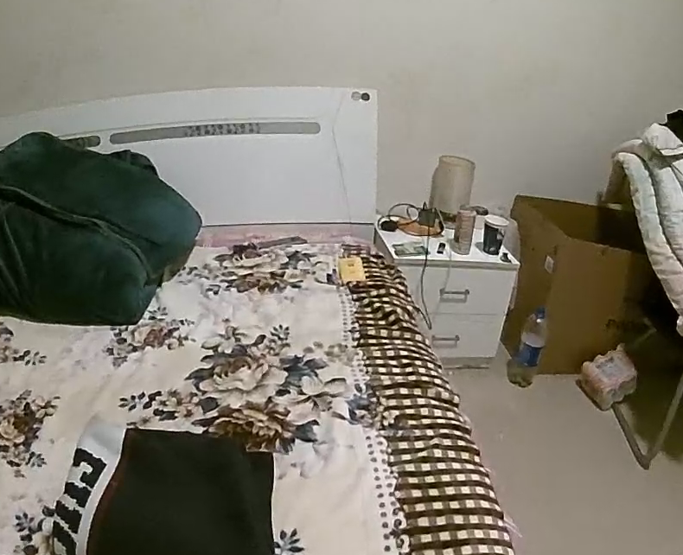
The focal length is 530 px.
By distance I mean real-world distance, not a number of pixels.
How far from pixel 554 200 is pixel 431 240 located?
0.68 meters

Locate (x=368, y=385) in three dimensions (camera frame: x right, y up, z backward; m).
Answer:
(0.058, -0.225, -1.109)

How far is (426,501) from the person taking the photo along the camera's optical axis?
2.754 feet

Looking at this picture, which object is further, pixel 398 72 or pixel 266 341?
pixel 398 72

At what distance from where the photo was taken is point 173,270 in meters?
1.51

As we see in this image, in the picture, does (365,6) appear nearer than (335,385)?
No

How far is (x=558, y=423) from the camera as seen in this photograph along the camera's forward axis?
1845mm

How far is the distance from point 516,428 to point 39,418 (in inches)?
60.75

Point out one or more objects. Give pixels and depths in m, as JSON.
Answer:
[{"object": "white nightstand", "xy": [453, 282], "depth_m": 1.862}]

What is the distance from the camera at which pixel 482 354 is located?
2038 mm

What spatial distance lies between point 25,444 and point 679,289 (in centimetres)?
183.6

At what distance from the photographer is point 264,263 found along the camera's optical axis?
1.61m

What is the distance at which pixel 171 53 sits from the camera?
1675 millimetres

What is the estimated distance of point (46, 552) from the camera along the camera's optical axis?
65.5 centimetres

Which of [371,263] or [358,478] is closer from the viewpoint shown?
[358,478]

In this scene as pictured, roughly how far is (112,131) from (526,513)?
1.85 metres

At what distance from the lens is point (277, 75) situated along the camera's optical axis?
178.2cm

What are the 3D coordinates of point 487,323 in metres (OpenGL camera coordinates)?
(0.551, -0.155, -1.974)
